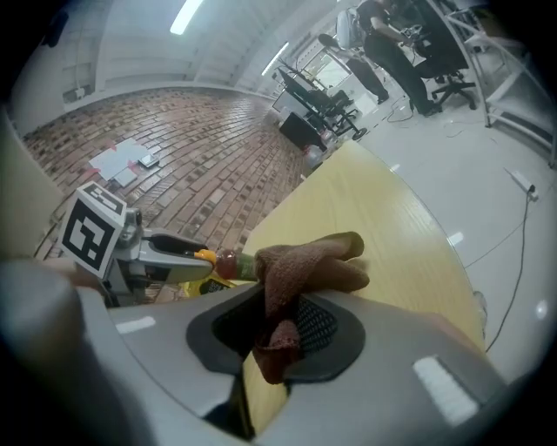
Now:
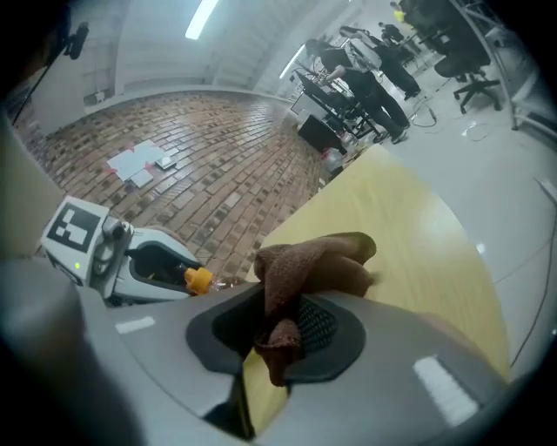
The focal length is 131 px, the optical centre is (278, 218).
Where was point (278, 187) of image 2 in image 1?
[260, 183]
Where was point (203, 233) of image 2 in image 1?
[189, 229]
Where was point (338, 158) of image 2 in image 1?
[319, 154]
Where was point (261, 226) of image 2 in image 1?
[246, 221]
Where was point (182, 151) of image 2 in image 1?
[164, 148]
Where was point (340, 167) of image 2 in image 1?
[320, 163]
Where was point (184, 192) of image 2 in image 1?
[168, 190]
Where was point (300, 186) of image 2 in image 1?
[282, 182]
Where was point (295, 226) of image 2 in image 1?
[278, 220]
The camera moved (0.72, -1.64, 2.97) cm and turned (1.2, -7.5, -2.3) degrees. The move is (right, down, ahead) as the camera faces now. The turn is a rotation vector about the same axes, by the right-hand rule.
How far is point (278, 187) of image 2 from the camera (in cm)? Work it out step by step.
Match in image 1: (260, 183)
Lens distortion: small
Without the rotation = (260, 183) rotated by (-1.2, 7.5, 2.3) degrees = (279, 186)
Parallax in x = 279 − 278 = 1 px, too small to triangulate
Depth ≈ 96.2 cm
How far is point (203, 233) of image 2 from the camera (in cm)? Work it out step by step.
Match in image 1: (189, 229)
Lens distortion: too large to triangulate
Depth ≈ 52.1 cm
